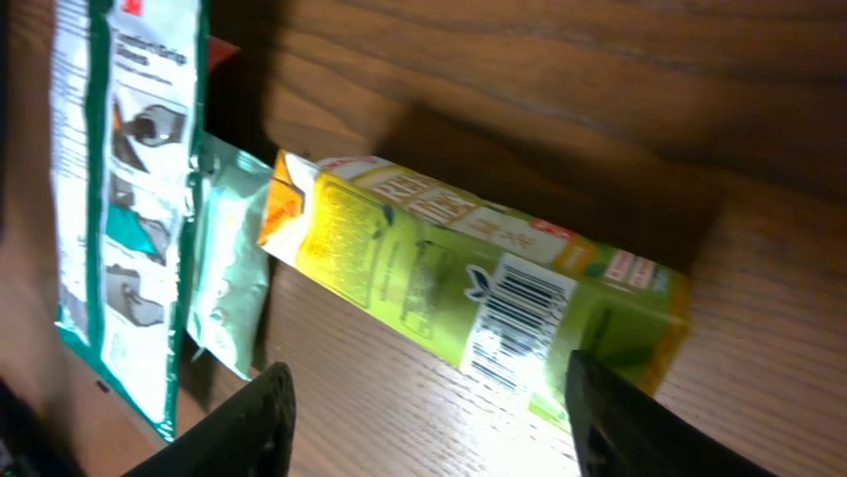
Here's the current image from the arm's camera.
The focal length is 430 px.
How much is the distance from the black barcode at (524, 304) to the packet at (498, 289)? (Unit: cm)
0.8 centimeters
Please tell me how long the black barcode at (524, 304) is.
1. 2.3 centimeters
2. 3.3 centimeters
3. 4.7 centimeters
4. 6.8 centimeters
2
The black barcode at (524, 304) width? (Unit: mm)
20 millimeters
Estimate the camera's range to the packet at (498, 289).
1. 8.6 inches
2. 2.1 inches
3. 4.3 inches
3
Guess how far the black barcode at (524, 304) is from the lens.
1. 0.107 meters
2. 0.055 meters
1
